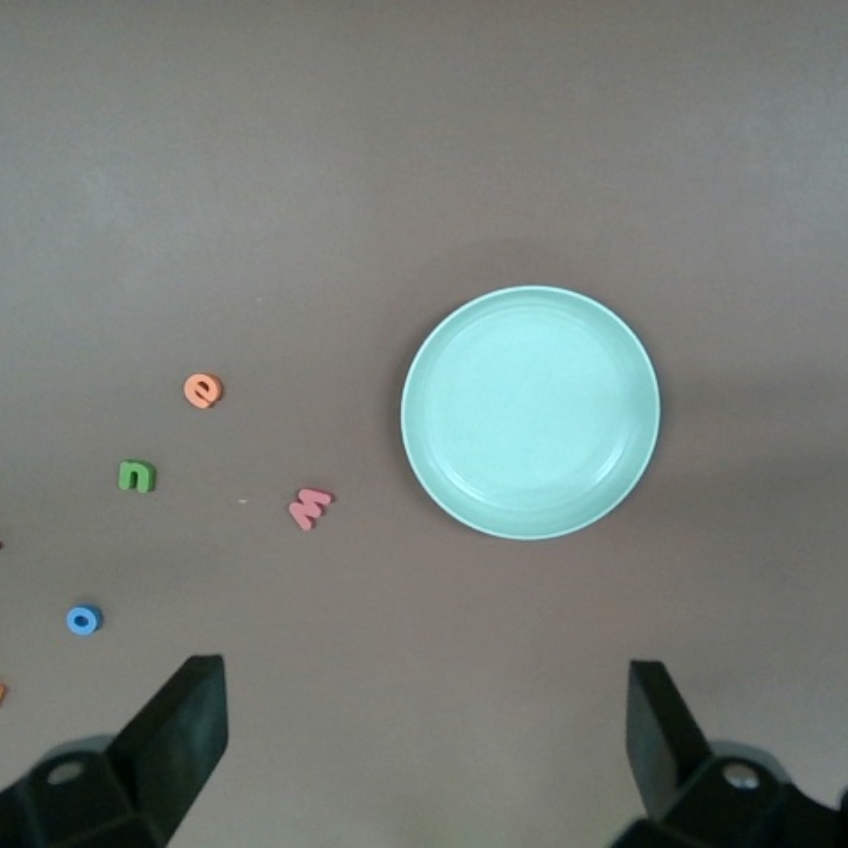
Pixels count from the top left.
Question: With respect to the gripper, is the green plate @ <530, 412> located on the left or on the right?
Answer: right

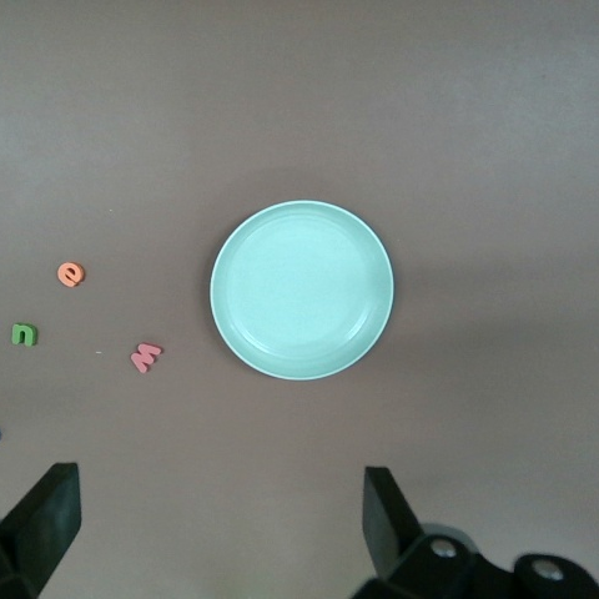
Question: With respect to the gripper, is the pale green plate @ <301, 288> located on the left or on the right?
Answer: right

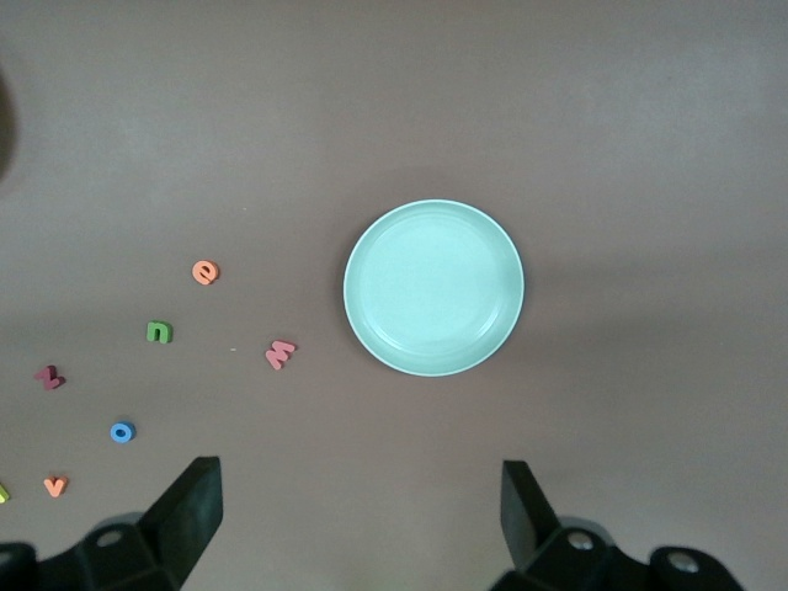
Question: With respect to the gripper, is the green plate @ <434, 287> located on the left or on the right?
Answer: right

